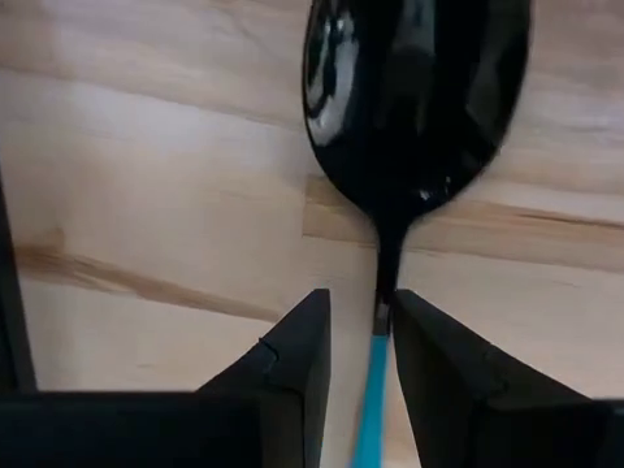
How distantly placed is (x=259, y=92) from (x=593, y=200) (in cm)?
8.9

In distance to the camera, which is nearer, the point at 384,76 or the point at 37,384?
the point at 384,76

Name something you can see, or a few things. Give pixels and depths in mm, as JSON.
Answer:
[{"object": "black bowl", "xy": [415, 91], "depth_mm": 93}]

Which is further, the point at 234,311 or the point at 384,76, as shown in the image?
the point at 234,311

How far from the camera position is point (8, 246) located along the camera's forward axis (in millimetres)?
129

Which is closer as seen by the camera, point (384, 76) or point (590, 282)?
point (384, 76)

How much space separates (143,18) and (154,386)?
12.1 centimetres

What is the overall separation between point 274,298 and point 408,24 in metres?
0.08

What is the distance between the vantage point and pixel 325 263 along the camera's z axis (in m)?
0.12

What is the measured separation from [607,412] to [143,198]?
0.12m

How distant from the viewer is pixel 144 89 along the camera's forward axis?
109 millimetres

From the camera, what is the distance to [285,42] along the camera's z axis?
9.9 centimetres

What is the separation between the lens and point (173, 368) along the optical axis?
15.0 cm

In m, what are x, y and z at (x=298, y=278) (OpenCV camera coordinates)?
(-0.004, 0.013, 0.126)

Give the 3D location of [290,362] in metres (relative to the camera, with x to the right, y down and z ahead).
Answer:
(-0.003, 0.021, 0.068)

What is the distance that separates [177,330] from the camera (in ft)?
0.47

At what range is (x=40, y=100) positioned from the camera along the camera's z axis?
0.11 metres

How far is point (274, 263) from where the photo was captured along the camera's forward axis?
0.12m
